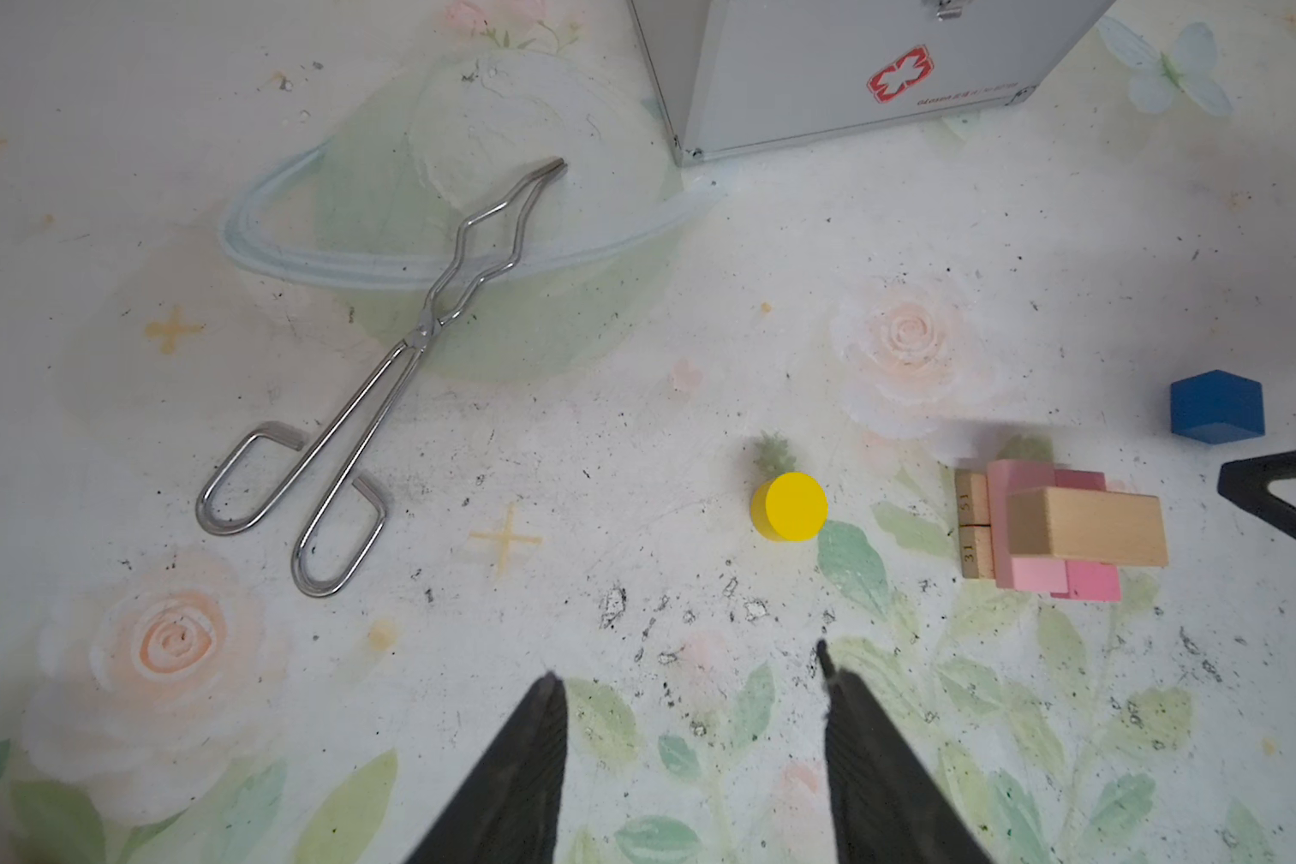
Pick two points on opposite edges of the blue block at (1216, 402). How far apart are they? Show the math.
Physical span ≈ 4.1 cm
Edge pixels: (1214, 371), (1219, 443)
Span in the image = √((1219 - 1214)² + (443 - 371)²) = 72 px
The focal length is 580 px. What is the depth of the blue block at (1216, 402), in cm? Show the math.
Distance = focal length × physical span / span in the image = 580 × 4.1 / 72 = 33.0 cm
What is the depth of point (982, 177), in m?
0.38
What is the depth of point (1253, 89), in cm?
43.7
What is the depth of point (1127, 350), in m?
0.36
